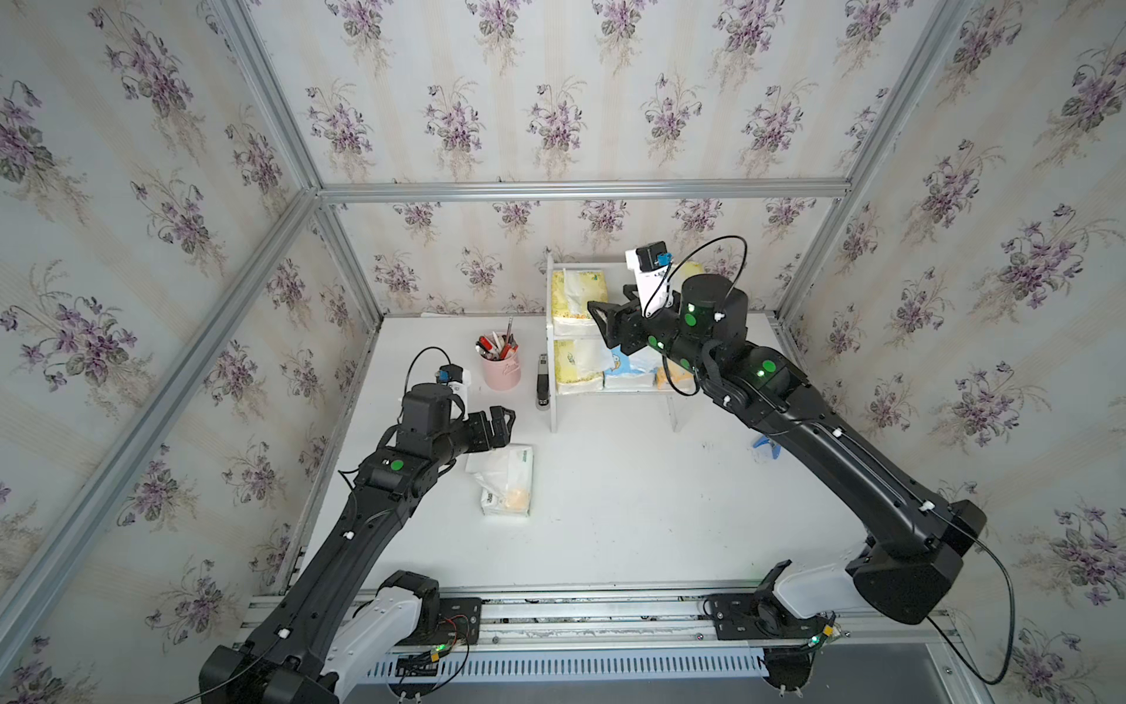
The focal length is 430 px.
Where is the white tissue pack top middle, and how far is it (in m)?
(503, 474), 0.871 m
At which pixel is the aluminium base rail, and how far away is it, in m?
(544, 635), 0.734 m
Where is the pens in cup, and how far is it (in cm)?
(495, 348), 102.2 cm
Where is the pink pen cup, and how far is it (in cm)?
(500, 375), 100.9 cm
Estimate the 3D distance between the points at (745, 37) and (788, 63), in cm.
10.4
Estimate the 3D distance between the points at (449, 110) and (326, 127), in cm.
25.2
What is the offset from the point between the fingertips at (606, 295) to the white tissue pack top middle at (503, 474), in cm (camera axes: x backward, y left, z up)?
-21.9, 18.8, -33.2
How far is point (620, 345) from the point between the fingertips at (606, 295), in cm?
10.3
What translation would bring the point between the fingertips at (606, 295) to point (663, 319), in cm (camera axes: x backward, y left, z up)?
9.8, -6.5, -4.4
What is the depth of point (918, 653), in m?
0.726
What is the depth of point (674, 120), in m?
0.886
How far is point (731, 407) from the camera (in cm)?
47.4
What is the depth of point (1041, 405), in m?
0.618
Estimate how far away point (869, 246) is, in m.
0.949
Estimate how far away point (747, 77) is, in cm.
82.7
